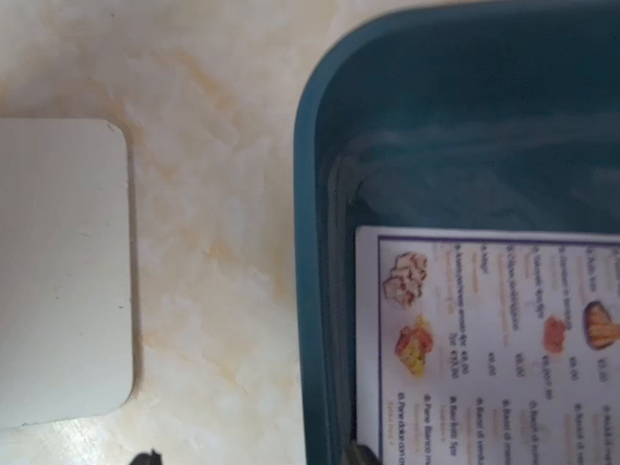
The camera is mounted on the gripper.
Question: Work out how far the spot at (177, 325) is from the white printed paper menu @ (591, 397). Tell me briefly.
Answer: It's about 202 mm.

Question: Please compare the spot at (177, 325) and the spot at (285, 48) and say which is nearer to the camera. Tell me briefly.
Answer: That would be the spot at (177, 325).

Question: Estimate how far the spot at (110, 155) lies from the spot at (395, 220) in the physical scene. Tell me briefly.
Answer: Around 158 mm.

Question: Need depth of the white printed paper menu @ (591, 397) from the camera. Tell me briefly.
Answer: Approximately 205 mm.

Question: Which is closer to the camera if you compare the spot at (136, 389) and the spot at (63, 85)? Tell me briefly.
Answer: The spot at (136, 389) is nearer the lens.

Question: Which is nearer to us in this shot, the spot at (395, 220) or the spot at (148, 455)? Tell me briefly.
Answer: Looks like the spot at (148, 455).

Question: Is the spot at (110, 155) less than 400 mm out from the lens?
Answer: yep

